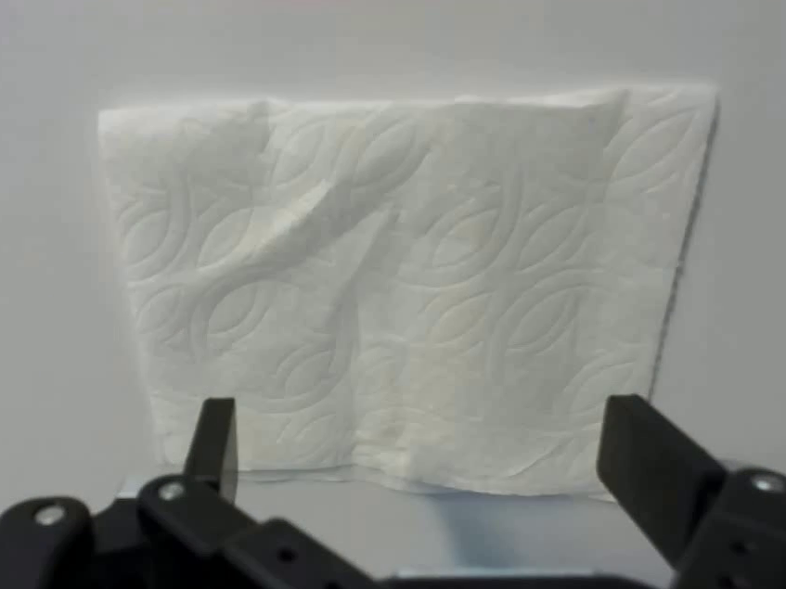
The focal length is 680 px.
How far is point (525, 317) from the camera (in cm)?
22.6
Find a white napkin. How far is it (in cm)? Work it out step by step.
Location: (404, 279)
Edge pixels: (128, 307), (673, 288)
Apparent span = sqrt((673 - 128)^2 + (307 - 288)^2) = 545 px
Real span: about 18.2 cm
Distance from the camera = focal length * real span / apparent span = 680 * 18.2 / 545 = 22.7 cm
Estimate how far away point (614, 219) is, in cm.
20.7
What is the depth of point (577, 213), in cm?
20.8
